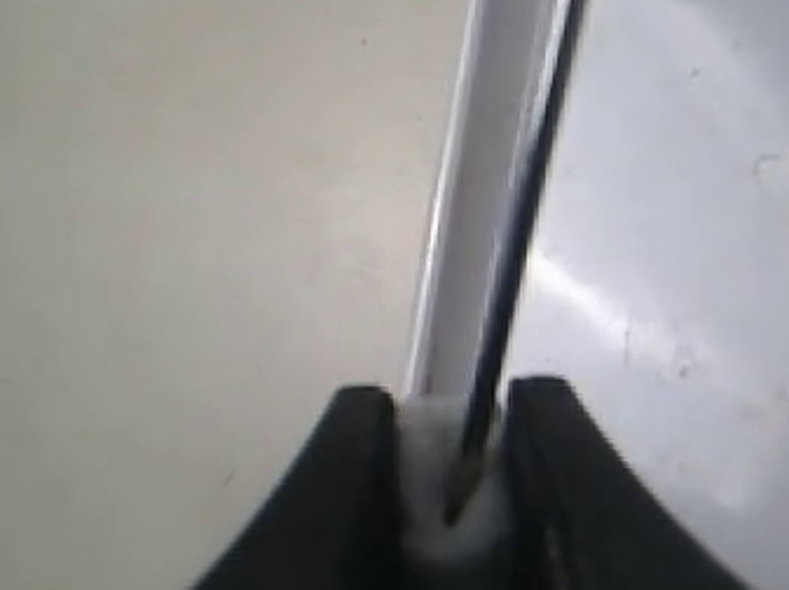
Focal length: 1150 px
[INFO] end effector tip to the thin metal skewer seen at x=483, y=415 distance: 1.4 cm.
